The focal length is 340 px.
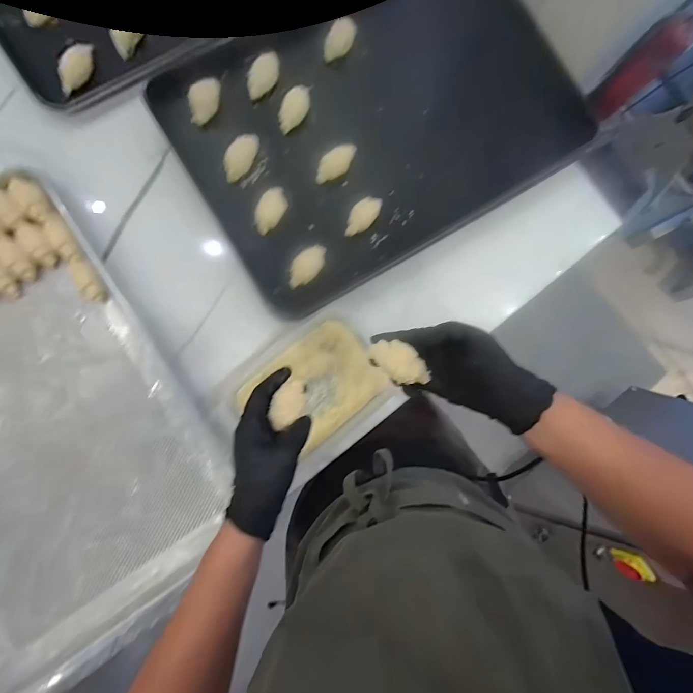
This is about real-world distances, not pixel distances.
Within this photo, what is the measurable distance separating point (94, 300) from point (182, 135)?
26.6cm

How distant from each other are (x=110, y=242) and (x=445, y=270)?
508 mm

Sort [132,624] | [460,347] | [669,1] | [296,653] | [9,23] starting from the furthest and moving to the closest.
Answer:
[669,1] → [9,23] → [132,624] → [460,347] → [296,653]

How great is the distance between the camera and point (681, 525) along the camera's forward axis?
28.3cm

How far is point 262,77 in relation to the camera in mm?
497

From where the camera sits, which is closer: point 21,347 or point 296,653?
point 296,653

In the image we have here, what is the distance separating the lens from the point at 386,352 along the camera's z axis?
35.8 cm

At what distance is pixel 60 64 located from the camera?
1.626ft

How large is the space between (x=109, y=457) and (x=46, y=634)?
0.743 feet

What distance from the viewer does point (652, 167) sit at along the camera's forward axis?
53.68 inches

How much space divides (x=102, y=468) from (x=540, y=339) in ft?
5.03

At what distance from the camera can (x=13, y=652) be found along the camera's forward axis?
1.396 ft

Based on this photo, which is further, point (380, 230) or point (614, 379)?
point (614, 379)

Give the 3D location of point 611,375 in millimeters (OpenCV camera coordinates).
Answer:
(1074, 119, 1369)

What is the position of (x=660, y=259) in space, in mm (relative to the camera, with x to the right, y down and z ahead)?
(1437, -397, 1546)

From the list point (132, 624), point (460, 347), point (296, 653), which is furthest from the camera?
point (132, 624)

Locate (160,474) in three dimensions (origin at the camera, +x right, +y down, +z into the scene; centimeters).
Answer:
(-26.2, 18.1, 47.5)

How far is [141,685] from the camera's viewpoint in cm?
28.3

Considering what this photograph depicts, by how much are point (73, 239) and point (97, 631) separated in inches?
20.18

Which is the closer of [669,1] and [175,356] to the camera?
[175,356]

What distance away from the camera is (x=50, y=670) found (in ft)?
1.36

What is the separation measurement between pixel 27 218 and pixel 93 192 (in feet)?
0.30

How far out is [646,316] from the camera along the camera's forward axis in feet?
4.80
